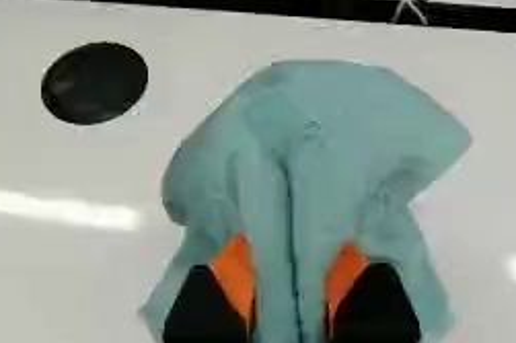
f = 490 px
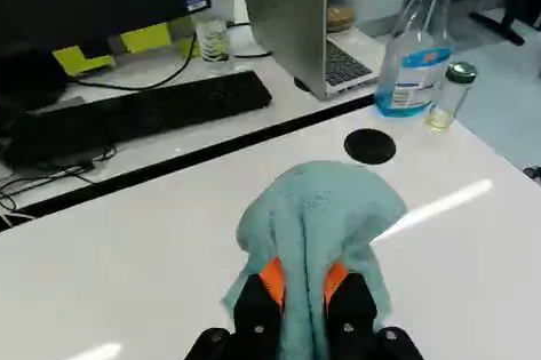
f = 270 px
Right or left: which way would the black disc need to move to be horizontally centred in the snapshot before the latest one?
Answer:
right
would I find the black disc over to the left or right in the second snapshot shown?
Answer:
right
